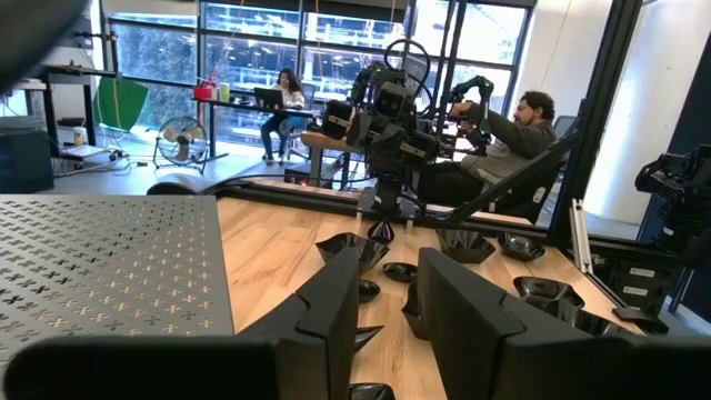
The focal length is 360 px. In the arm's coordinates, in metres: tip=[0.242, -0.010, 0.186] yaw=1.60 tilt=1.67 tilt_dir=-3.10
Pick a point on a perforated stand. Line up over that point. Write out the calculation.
Perforated stand: pixel (106, 267)
Going straight down, the gripper lands: below the image
Gap right in the image ≈ -0.158 m
Gap up in the image ≈ 0.097 m
Image right, in the arm's axes = (cos(yaw), sin(yaw)) = (cos(1.60), sin(1.60)) = (-0.029, 1.000)
Image up, in the arm's axes = (-sin(yaw), cos(yaw)) = (-1.000, -0.029)
Move = gap right · image right + gap up · image up = -0.158 · (-0.029, 1.000) + 0.097 · (-1.000, -0.029) = (-0.092, -0.161) m
Goal = tip + move = (0.242, -0.010) + (-0.092, -0.161) = (0.150, -0.171) m
Distance to move = √((-0.092)² + (-0.161)²) = 0.185 m
Lined up before the move (within 0.02 m)? 0.185 ≥ 0.02, so no
